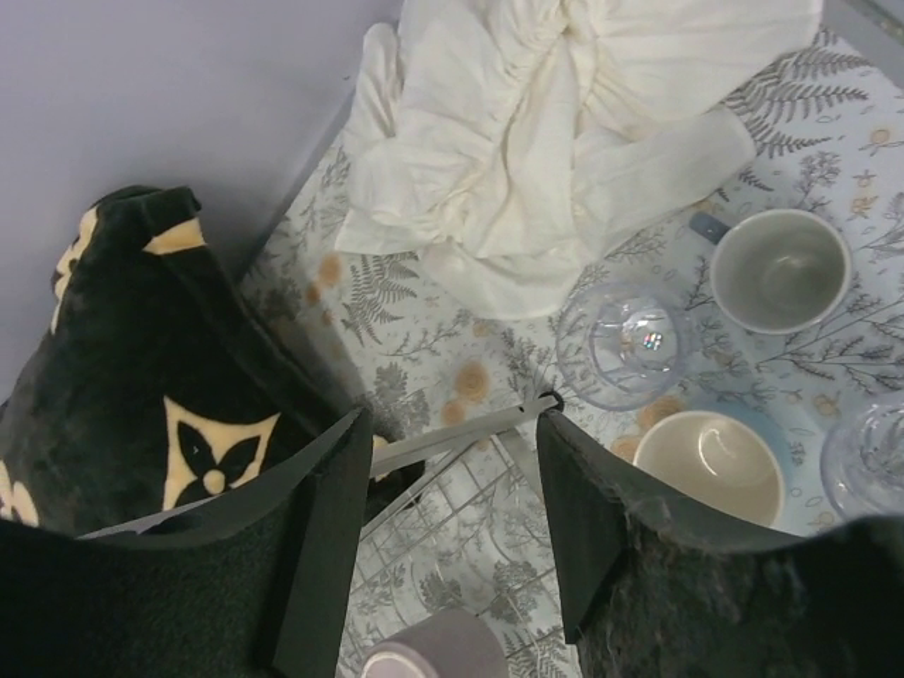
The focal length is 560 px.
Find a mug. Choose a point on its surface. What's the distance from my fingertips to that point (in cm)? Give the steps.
Where the fingertips would meet: at (454, 414), depth: about 14.9 cm
Mug: at (783, 269), depth: about 37.2 cm
Forward = object depth - fingertip depth = 37.2 - 14.9 = 22.3 cm
Right of the fingertips: about 22.2 cm
Down from the fingertips: about -7.0 cm
Straight-line distance = sqrt(forward^2 + right^2 + down^2) = sqrt(22.3^2 + 22.2^2 + (-7.0)^2) = 32.2 cm
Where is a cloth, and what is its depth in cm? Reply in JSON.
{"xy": [523, 133], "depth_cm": 41.2}
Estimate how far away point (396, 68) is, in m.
0.544
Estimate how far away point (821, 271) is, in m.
0.349
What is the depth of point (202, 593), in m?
0.053
